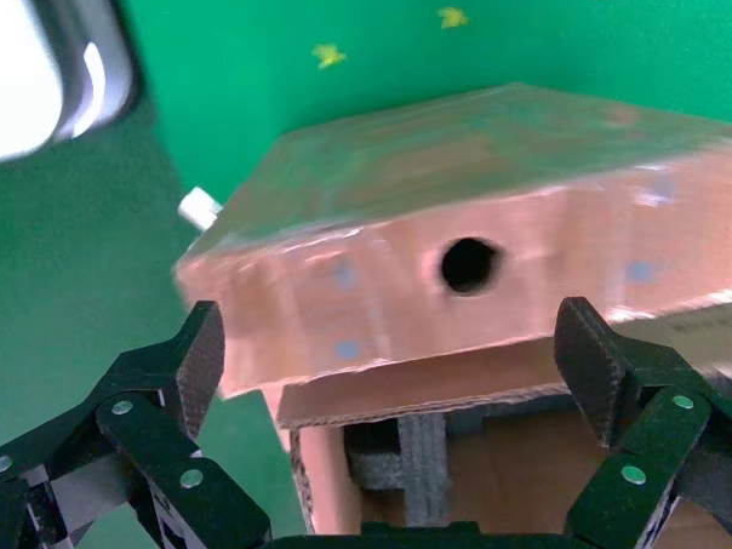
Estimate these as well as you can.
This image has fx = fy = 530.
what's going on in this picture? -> a black two-fingered gripper is reaching toward a taped-up cardboard box with a round hole in its front edge, all over a green surface.
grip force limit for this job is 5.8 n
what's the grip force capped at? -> 5.8 n
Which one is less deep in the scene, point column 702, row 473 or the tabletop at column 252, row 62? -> point column 702, row 473
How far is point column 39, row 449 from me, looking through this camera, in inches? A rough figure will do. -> 4 inches
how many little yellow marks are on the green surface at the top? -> two
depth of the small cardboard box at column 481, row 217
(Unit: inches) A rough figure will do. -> 6 inches
